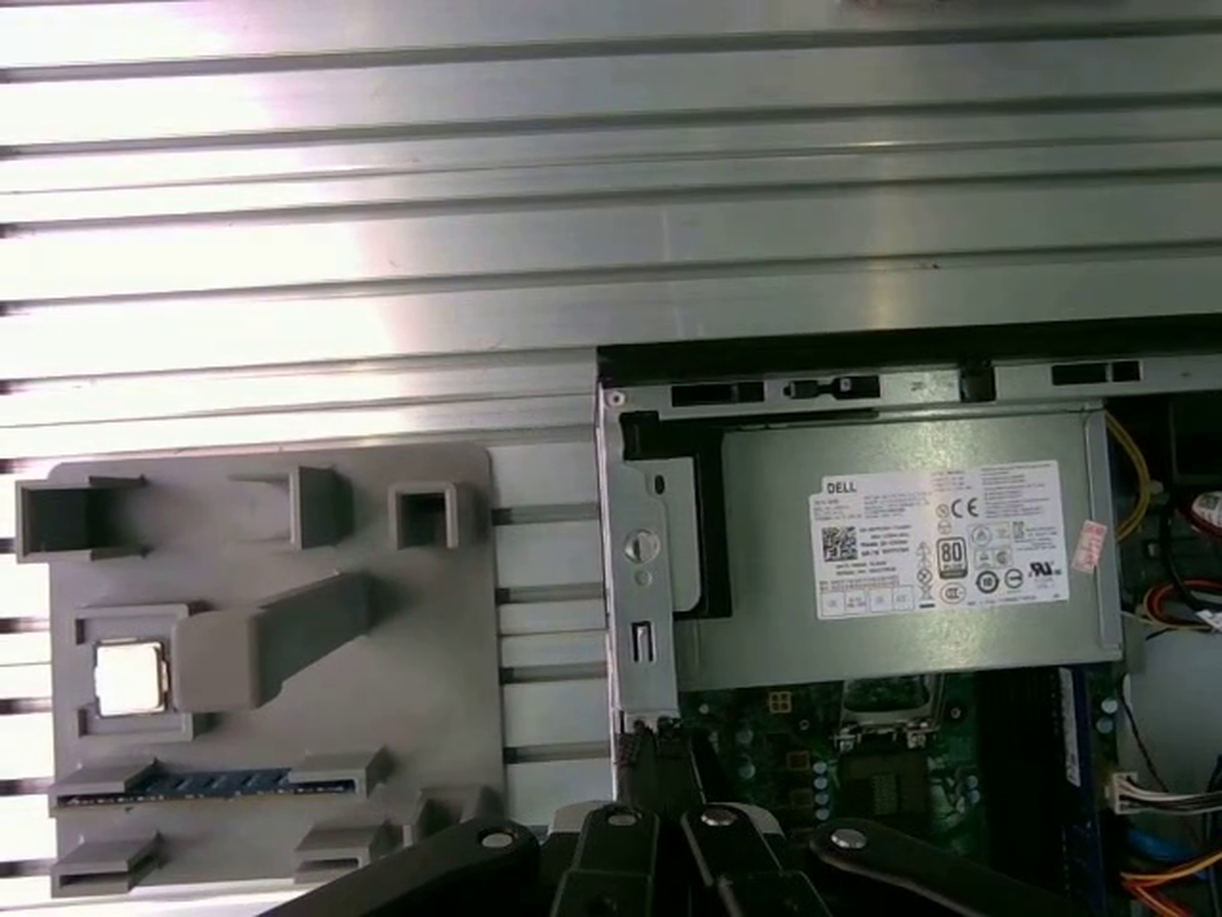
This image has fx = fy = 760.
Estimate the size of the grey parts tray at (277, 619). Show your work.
Physical size ≈ 21.8 cm
Edges: (55, 679), (495, 657)
Apparent size = √((495 - 55)² + (679 - 657)²) = 441 px
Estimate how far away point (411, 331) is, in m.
0.386
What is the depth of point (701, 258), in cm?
39.1
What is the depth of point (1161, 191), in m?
0.398
